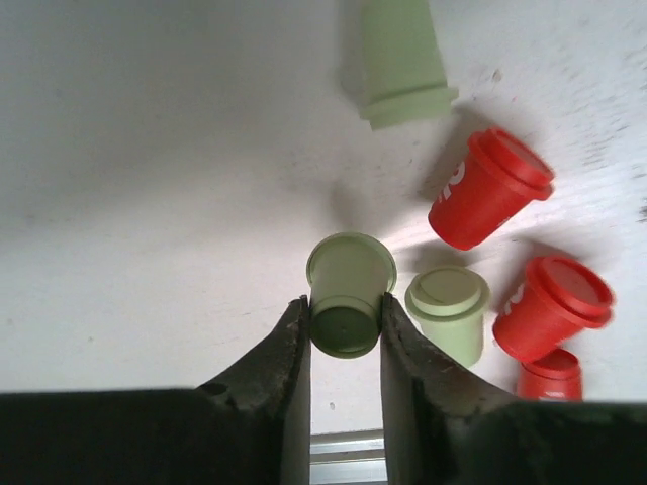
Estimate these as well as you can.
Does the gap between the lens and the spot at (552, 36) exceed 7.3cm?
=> Yes.
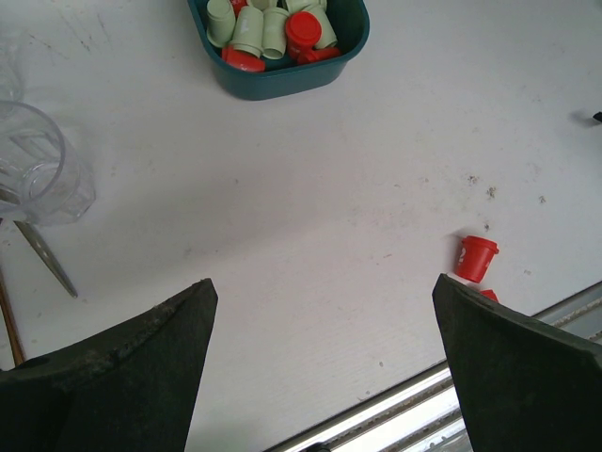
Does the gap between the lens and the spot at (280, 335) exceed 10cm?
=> Yes.
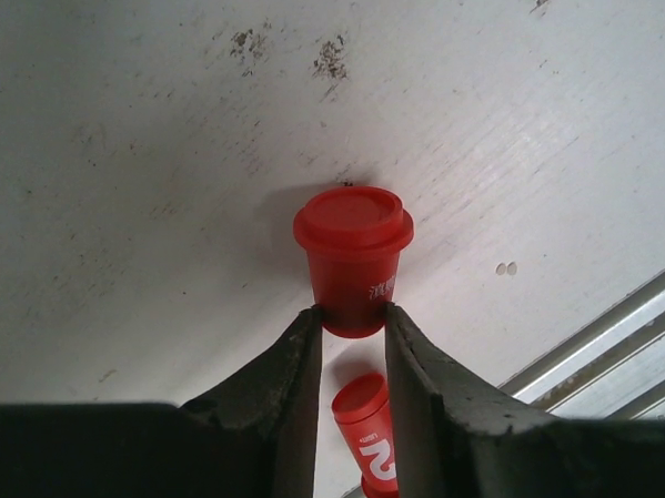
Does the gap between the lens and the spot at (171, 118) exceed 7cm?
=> Yes.
